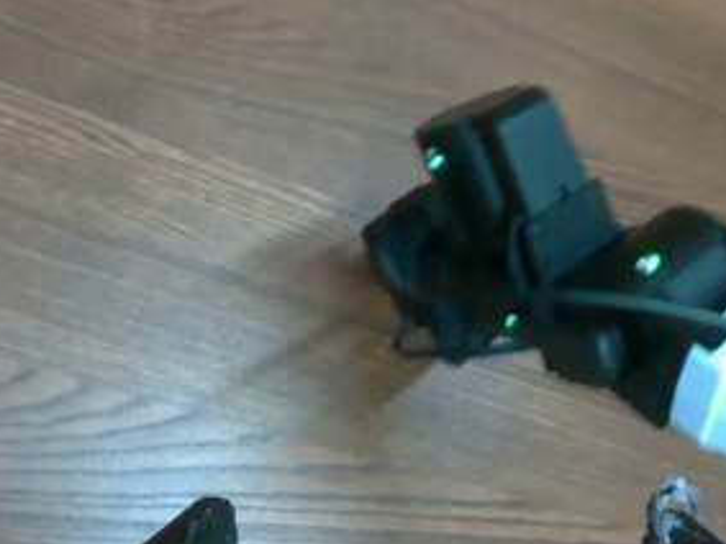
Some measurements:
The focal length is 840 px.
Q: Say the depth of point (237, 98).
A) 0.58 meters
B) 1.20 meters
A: A)
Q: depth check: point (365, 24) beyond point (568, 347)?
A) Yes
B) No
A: A)
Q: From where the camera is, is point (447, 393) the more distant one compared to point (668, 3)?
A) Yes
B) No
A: B)
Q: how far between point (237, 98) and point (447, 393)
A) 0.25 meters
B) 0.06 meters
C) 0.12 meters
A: A)
